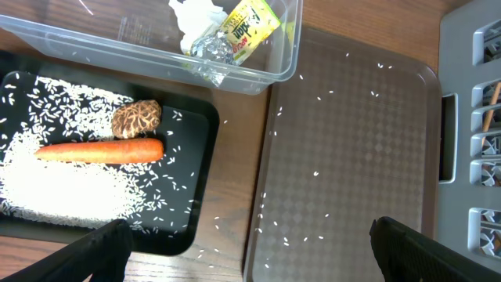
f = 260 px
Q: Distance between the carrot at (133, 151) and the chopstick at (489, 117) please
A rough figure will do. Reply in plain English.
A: The direct distance between the carrot at (133, 151) and the chopstick at (489, 117) works out to 0.49m.
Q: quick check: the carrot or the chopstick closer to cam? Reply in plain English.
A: In the comparison between the carrot and the chopstick, the closer to the camera is the carrot.
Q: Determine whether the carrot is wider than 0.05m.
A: No
